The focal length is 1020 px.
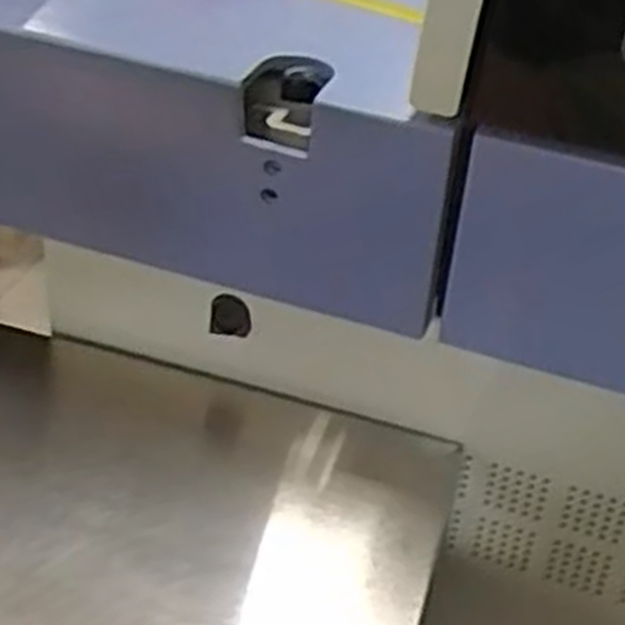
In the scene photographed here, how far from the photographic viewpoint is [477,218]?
23.34 inches

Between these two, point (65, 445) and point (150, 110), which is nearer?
point (150, 110)

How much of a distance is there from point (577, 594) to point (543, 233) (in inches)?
14.57

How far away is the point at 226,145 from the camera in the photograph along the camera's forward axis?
2.047 ft

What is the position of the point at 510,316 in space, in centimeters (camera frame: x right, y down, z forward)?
(12.1, 0.2, 62.2)

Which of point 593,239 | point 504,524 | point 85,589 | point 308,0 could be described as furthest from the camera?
point 504,524

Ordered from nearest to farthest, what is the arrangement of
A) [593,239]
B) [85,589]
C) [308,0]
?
[593,239]
[85,589]
[308,0]

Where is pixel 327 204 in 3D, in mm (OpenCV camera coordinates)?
(9, -67, 624)

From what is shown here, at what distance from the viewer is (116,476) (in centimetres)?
72.9

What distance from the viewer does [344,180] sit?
609mm

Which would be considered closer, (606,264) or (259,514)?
(606,264)

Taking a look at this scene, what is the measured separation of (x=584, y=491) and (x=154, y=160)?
0.39 metres

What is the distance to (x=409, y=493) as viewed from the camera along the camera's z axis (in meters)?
0.72

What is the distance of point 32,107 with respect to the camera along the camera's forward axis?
69.4 centimetres

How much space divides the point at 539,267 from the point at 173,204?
246 mm

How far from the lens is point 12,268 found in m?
1.93

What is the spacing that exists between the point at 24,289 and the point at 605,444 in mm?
1384

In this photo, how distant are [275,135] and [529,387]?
0.909ft

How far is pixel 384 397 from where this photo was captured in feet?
2.62

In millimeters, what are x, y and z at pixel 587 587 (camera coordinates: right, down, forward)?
(215, 213, 812)

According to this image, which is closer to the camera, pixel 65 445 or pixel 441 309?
pixel 441 309

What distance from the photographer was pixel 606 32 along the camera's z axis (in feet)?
1.82

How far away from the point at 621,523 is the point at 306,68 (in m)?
0.41
